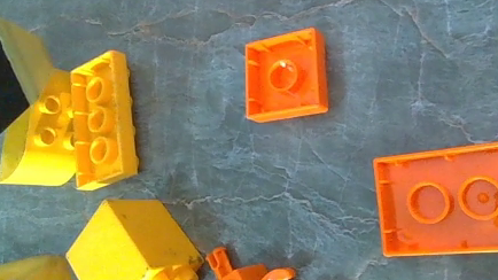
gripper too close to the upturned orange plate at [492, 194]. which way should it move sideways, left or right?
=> Left
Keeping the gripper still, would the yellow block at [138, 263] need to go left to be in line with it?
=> No
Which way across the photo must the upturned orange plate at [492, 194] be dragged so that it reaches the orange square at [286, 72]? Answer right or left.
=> Left
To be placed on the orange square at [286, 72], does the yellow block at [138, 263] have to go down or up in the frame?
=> Up
